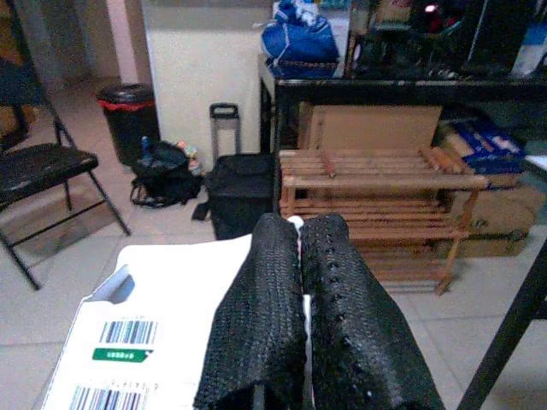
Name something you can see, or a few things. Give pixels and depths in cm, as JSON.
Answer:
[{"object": "white carton", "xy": [163, 342], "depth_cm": 11.0}]

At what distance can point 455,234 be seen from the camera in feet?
3.389

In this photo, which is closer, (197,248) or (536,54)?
(197,248)

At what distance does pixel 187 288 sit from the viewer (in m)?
0.127

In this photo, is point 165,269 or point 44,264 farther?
point 44,264

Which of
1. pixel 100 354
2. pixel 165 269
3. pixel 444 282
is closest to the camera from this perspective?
pixel 100 354

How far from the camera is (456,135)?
4.002 ft

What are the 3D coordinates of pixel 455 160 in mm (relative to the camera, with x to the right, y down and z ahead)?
(548, -120, 1024)

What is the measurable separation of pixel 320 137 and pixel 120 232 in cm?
92.7

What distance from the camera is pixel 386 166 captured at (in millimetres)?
1044

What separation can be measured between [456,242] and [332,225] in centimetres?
111.0

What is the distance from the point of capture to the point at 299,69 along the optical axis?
1.201m

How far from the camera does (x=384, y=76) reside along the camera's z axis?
111.3 cm

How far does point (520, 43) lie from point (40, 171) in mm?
1600

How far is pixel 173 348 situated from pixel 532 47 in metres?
1.503

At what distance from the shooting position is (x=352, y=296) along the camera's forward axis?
62mm

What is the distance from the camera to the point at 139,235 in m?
1.438

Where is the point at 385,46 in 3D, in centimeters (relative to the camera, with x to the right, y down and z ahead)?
(40.3, -54.6, 121.4)
